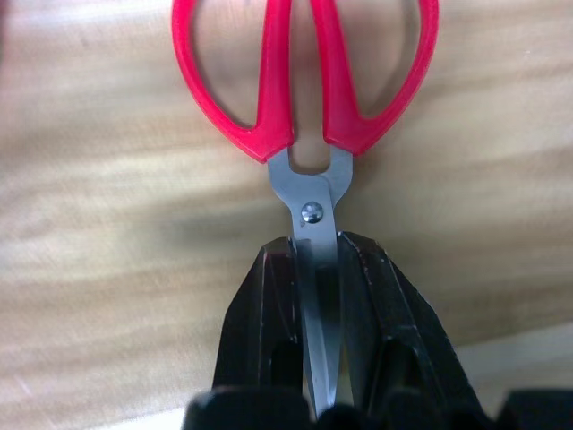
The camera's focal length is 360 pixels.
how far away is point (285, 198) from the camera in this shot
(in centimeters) 10.2
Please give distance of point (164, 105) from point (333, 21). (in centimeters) 6.3
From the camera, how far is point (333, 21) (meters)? 0.117
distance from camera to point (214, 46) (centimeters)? 12.0
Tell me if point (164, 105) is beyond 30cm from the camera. No.
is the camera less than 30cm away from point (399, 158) Yes.
